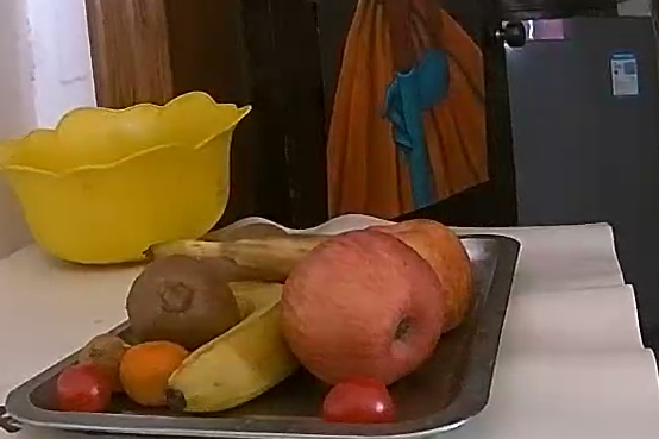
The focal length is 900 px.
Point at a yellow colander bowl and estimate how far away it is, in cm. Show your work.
Position in the image: (105, 184)
Edges: (18, 197), (229, 167)
Span in the image = sqrt((229 - 18)^2 + (197 - 167)^2) = 213 px
Physical span: about 16.3 cm
Depth = focal length * physical span / span in the image = 900 * 16.3 / 213 = 68.9 cm
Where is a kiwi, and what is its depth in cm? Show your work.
Position in the image: (184, 302)
Edges: (128, 294), (241, 312)
Span in the image = sqrt((241 - 128)^2 + (312 - 294)^2) = 114 px
Physical span: about 5.6 cm
Depth = focal length * physical span / span in the image = 900 * 5.6 / 114 = 44.2 cm
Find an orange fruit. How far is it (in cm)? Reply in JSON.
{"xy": [151, 362], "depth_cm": 38.4}
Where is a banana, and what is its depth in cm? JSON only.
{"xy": [251, 357], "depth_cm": 37.4}
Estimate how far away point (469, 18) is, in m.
1.51
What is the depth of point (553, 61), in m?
1.91
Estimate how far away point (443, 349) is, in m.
0.41
